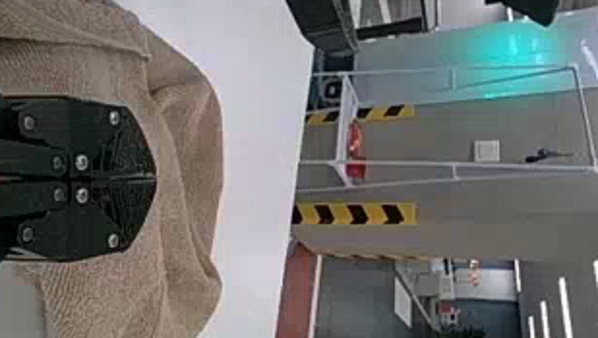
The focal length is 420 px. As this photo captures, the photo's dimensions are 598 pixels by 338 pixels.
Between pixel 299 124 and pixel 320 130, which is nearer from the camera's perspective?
pixel 299 124

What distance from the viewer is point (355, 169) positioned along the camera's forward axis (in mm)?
2122

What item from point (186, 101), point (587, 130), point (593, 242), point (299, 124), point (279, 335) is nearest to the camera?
point (186, 101)

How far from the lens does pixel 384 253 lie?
280.6 centimetres

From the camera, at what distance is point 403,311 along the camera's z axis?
7145mm

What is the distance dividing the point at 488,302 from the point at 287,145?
14935 mm

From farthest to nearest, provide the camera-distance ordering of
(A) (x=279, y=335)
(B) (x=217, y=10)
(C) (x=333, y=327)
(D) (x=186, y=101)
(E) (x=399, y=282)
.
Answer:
(E) (x=399, y=282), (C) (x=333, y=327), (A) (x=279, y=335), (B) (x=217, y=10), (D) (x=186, y=101)

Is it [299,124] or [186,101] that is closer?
[186,101]

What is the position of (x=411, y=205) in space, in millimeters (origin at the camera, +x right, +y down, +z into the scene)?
(580, 192, 2178)

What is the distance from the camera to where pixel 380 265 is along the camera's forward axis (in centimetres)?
556.3

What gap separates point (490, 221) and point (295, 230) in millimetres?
1125

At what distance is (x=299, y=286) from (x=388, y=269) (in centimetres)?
353.4

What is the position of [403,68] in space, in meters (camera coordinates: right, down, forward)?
(0.659, -0.634, 2.666)

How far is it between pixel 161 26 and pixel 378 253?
2.615 meters

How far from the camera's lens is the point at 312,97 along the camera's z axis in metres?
2.777

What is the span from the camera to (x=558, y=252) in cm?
236.7

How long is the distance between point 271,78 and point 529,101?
2028 mm

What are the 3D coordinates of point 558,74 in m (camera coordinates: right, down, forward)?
(1.416, -0.517, 2.295)

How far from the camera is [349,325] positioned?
398.0 centimetres

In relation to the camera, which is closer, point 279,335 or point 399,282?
point 279,335

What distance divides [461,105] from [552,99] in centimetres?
43.7

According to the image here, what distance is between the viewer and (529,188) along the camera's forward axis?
200.6 cm

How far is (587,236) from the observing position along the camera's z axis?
6.963 feet
